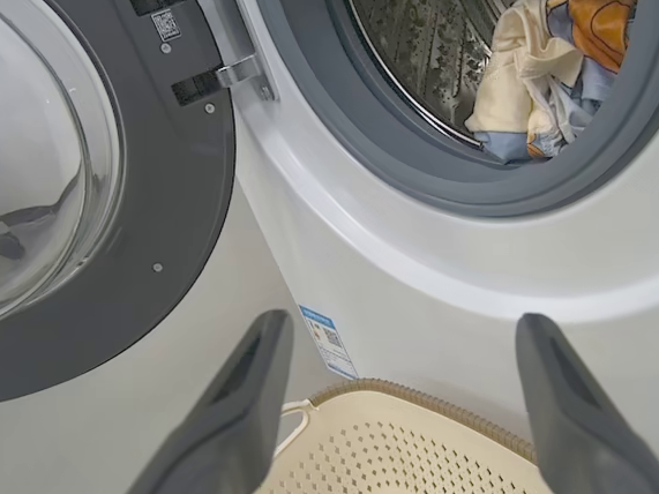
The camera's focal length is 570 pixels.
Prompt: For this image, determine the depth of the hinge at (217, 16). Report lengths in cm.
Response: 46 centimeters.

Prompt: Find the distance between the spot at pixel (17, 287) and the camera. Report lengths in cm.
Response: 47 centimeters.

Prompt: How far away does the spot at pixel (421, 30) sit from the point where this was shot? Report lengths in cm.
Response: 59 centimeters.

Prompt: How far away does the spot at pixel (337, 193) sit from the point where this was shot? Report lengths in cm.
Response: 51 centimeters.

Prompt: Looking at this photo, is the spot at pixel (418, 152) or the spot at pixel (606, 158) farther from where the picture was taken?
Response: The spot at pixel (418, 152).

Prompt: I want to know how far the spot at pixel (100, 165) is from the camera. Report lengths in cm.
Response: 45 centimeters.

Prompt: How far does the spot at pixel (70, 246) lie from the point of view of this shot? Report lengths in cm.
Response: 47 centimeters.

